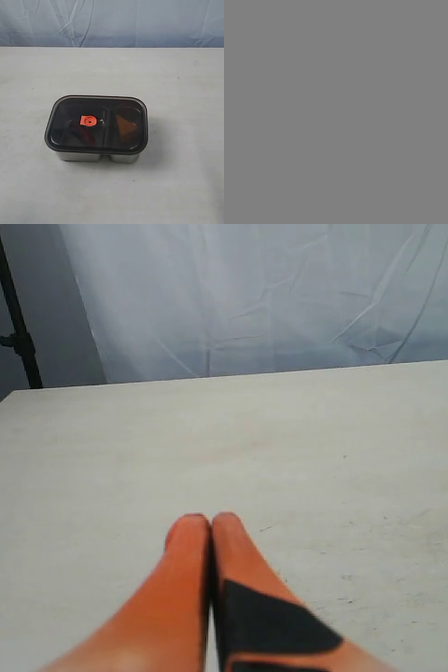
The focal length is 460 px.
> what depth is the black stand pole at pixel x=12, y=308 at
Depth: 69.0 centimeters.
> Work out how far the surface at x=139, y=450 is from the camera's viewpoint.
Looks like 53.3 centimeters.
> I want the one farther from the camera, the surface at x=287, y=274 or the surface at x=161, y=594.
The surface at x=287, y=274, by depth.
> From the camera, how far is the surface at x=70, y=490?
47.6 centimeters or so.
